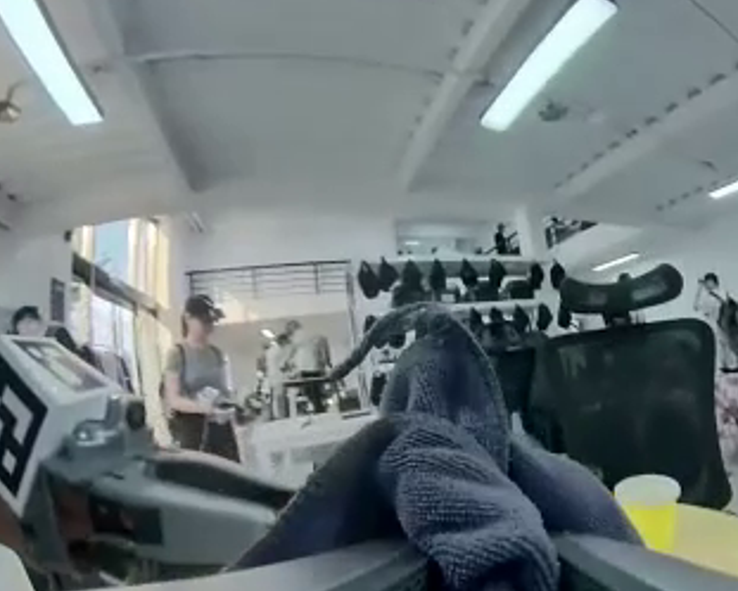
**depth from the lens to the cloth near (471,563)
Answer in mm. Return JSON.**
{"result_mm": 63}

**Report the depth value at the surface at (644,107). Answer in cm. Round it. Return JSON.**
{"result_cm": 232}

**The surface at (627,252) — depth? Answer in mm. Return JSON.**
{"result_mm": 4316}

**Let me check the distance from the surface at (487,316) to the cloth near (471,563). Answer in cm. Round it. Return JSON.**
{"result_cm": 307}

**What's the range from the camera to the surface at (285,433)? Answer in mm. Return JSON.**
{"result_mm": 1756}

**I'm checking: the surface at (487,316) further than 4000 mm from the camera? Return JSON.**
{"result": false}

